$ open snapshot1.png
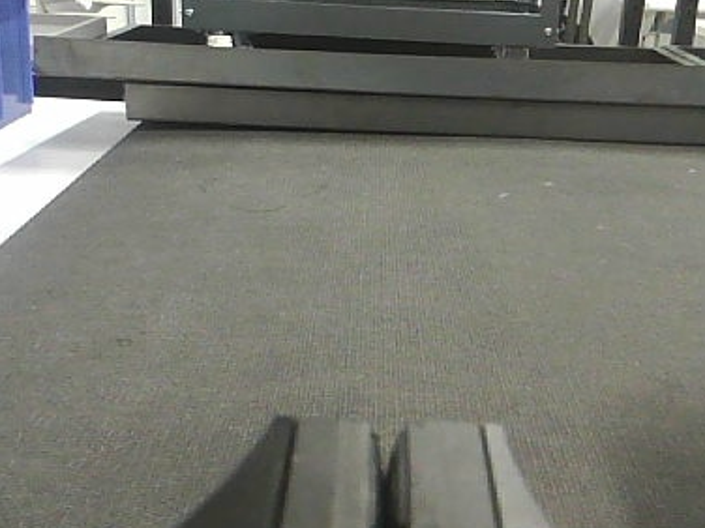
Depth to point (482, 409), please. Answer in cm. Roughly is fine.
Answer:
44 cm
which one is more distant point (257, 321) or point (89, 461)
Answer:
Point (257, 321)
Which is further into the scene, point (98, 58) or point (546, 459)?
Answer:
Point (98, 58)
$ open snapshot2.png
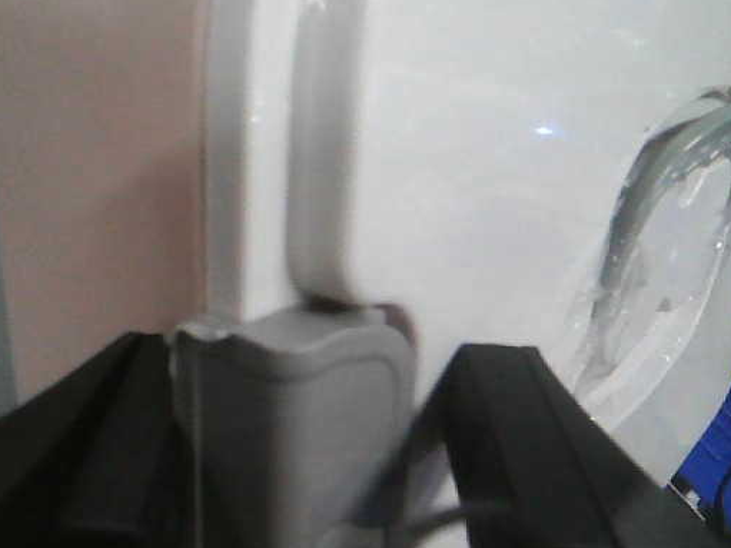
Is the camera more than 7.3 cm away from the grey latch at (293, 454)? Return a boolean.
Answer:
True
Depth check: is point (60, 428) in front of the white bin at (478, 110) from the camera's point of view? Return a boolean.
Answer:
True
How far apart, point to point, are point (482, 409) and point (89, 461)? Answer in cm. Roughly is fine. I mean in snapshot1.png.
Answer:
18 cm
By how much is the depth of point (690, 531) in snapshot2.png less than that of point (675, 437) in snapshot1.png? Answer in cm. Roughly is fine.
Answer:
34 cm
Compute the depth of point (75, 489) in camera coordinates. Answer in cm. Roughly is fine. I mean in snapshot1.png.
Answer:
36 cm
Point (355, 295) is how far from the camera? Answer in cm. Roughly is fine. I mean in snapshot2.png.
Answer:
10 cm
